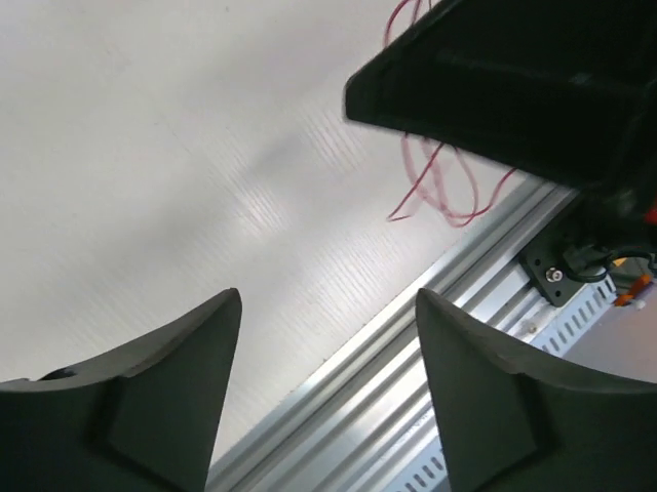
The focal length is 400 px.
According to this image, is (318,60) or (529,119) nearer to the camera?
(529,119)

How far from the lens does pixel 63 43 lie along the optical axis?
27.4 centimetres

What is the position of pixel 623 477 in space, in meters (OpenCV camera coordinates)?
(0.035, 0.027, 0.048)

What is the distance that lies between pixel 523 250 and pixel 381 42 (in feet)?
0.742

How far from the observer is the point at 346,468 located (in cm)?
35.1

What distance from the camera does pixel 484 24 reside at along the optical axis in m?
0.105

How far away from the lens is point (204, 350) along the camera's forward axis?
106mm

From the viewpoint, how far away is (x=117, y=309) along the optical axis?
294 millimetres

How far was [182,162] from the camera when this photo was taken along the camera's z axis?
0.299 m

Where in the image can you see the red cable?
(441, 190)

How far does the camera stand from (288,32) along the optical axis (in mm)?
314

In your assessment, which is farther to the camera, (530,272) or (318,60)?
(530,272)

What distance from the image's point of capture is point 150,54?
0.949 feet

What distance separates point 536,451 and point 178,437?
0.072m

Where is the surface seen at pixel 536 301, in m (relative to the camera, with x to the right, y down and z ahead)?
(0.198, 0.048, 0.387)

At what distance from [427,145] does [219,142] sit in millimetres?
176

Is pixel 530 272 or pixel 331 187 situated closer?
pixel 331 187

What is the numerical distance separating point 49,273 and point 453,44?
0.297 meters
